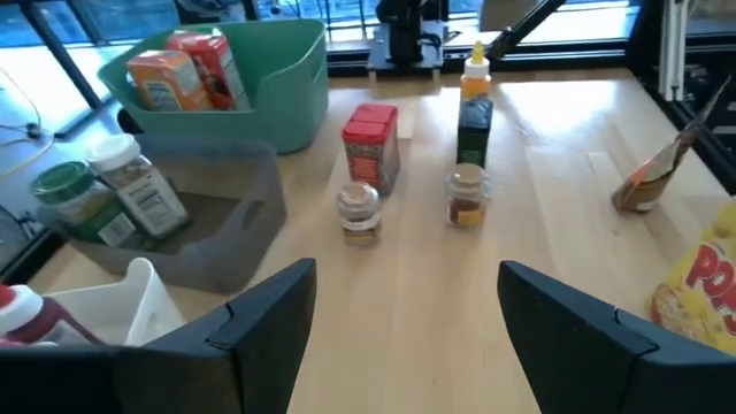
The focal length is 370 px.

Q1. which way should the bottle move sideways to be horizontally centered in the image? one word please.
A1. Right.

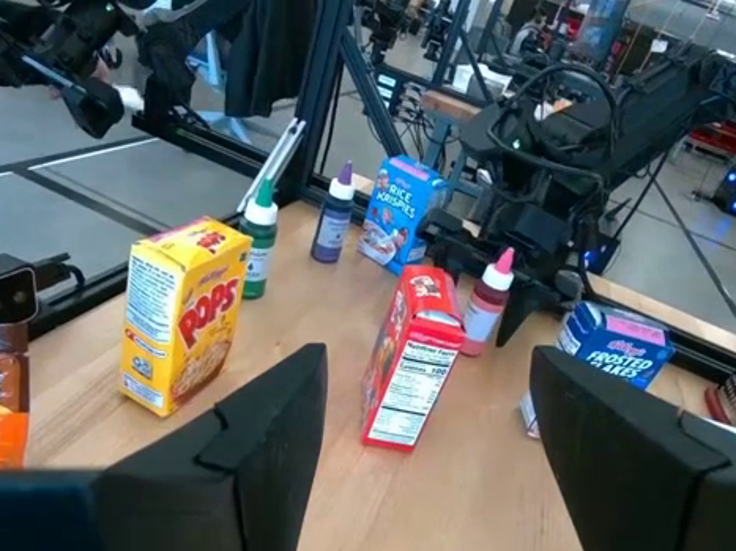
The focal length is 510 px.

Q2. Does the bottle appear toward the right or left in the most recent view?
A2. Right.

